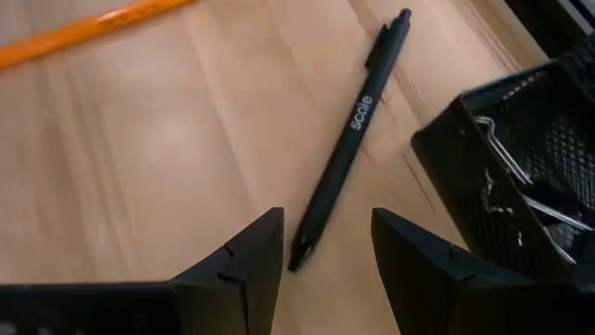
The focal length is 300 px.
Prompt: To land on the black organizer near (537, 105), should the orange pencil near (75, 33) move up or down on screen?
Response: down

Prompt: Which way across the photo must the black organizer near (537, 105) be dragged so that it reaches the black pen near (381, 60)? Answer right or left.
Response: left

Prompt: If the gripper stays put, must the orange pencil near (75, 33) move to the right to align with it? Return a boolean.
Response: true

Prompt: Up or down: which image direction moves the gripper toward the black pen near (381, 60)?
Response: up

